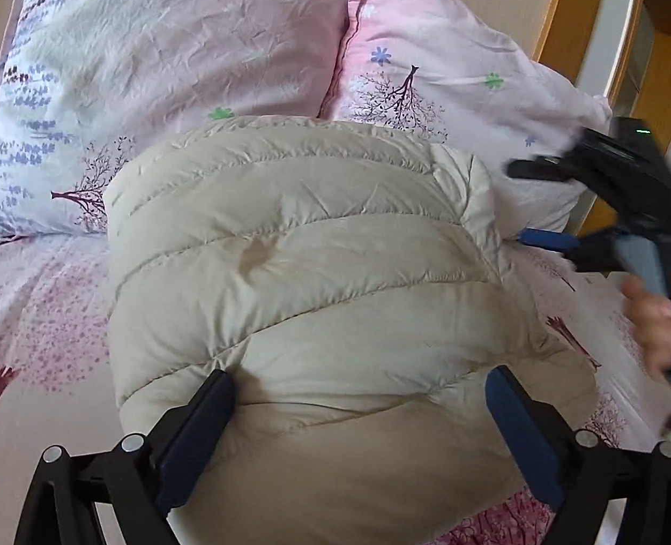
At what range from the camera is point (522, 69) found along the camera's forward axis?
11.84 inches

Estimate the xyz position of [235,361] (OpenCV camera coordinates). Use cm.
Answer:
(-3.6, 3.2, 11.2)

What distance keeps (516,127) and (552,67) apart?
0.375 m

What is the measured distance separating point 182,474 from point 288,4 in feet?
1.212

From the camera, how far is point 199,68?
0.788 feet

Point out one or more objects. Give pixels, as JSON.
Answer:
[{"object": "puffer jacket", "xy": [305, 276]}, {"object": "smooth bedsheet", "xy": [26, 319]}]

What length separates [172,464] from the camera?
66mm

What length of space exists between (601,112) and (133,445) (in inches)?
26.58

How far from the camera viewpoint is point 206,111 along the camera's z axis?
260 millimetres

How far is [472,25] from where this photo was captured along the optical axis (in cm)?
26.4

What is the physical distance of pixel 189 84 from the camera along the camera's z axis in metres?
0.242

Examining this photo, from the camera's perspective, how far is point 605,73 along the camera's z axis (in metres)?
0.541

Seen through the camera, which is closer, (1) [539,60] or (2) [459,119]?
(2) [459,119]

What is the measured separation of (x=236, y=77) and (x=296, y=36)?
0.079 metres

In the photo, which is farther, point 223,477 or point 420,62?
point 420,62

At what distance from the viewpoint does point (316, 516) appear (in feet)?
0.266

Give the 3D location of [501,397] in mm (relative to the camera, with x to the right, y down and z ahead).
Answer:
(54, 41, 93)

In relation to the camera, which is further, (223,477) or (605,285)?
(605,285)
